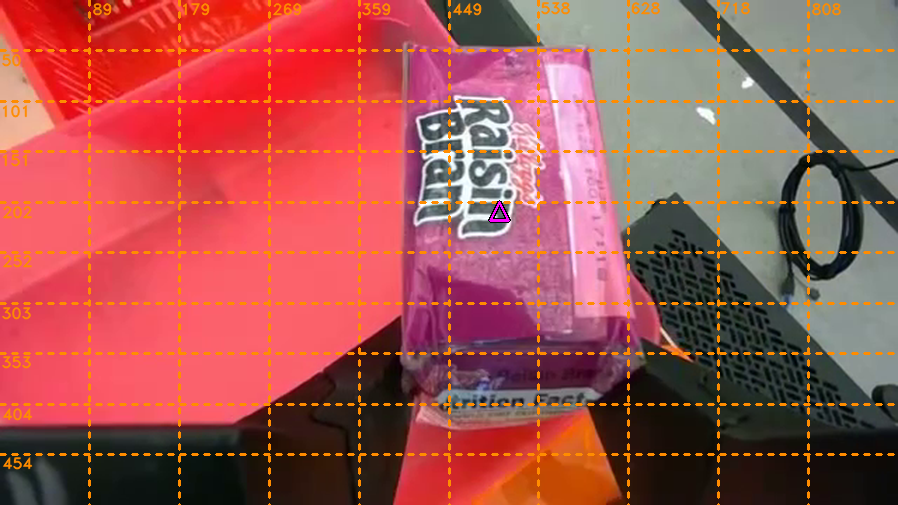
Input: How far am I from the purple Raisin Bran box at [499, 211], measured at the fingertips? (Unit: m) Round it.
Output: about 0.04 m
